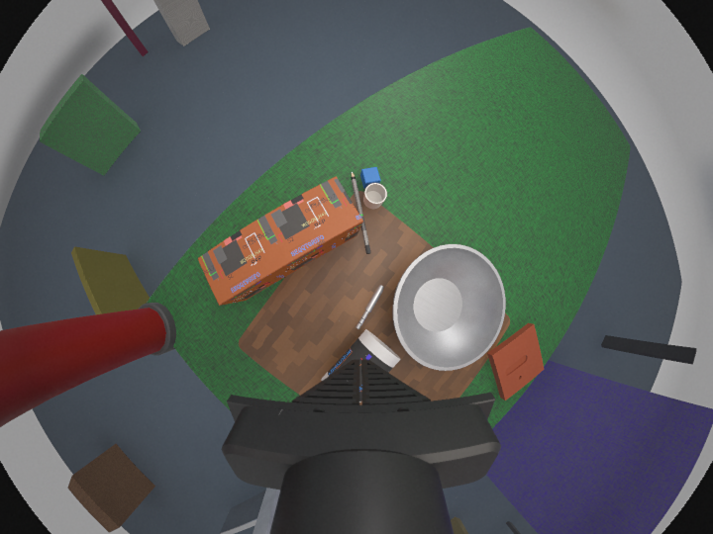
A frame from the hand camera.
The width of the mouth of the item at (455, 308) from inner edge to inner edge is 0.161 m.
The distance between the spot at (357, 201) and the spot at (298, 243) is 0.137 m.
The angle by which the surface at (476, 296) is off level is 45 degrees.
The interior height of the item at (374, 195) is 0.026 m.
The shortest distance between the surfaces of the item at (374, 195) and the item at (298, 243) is 0.034 m.
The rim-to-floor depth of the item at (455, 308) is 0.057 m.
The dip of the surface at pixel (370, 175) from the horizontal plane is 1 degree.
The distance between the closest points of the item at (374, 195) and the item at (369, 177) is 0.005 m.
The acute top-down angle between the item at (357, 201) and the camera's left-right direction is 79 degrees.
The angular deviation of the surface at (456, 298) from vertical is 89 degrees.
